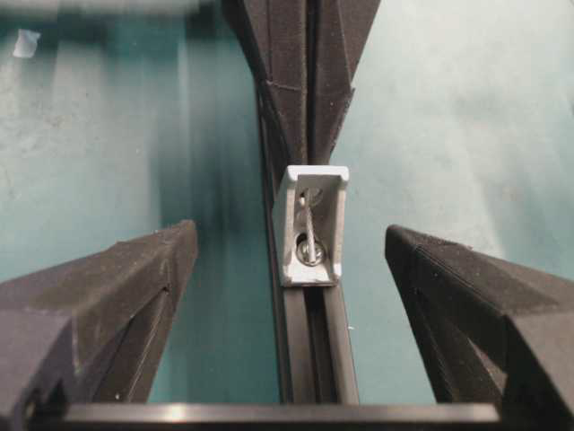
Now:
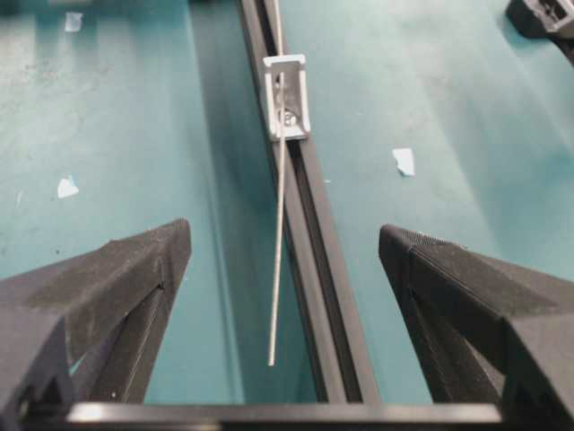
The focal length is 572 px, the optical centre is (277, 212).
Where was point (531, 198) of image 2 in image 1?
out of view
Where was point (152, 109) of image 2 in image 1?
[116, 188]
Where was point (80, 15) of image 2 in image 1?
[36, 36]
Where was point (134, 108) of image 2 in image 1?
[90, 183]
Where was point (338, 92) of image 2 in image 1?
[372, 189]
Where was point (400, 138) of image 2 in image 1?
hidden
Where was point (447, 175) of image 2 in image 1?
hidden
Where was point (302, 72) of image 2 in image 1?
[343, 192]
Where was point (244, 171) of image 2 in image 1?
[234, 300]
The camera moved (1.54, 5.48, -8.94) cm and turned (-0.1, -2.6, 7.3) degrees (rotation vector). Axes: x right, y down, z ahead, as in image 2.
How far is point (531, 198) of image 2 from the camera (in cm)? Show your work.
Match in image 1: out of view, so can't triangulate
Depth ≈ 30.9 cm
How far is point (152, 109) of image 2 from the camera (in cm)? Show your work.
Match in image 1: (116, 188)
Lens distortion: small
Without the rotation = (116, 188) rotated by (0.1, 2.6, -7.3) degrees = (142, 206)
Shift in y = 206 − 109 = 97 px
Pixels from centre = 206 − 212 = -6 px
Depth = (focal length × move down − pixels from centre × move ahead) / shift = (572 × 5.48 − (-6) × (-8.94)) / 97 = (3134.56 − 53.64) / 97 = 3080.92 / 97 = 31.8 cm
